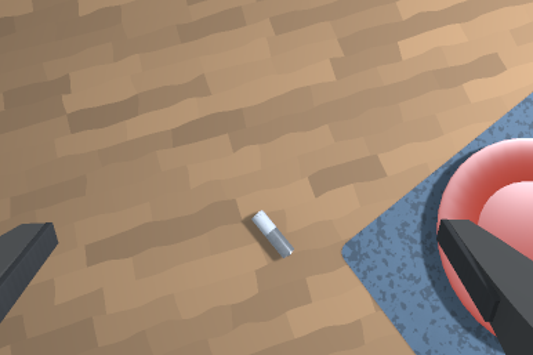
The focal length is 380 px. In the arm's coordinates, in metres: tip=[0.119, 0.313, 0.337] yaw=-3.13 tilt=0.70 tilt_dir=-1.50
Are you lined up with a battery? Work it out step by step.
Battery: pixel (272, 234)
Going straight down, the gripper lands at: (277, 232)
Offset right in the image ≈ -0.005 m
Offset up in the image ≈ -0.001 m
Image right, in the arm's axes = (cos(yaw), sin(yaw)) = (cos(-3.13), sin(-3.13)) = (-1.000, -0.012)
Image up, in the arm's axes = (-sin(yaw), cos(yaw)) = (0.012, -1.000)
Move = offset right × image right + offset up × image up = -0.005 × (-1.000, -0.012) + (-0.001) × (0.012, -1.000) = (0.005, 0.001) m
New position = tip + move = (0.119, 0.313) + (0.005, 0.001) = (0.124, 0.314) m
Distance to move = √(0.005² + 0.001²) = 0.005 m
Lined up (within 0.02 m)? 0.005 < 0.02, so yes
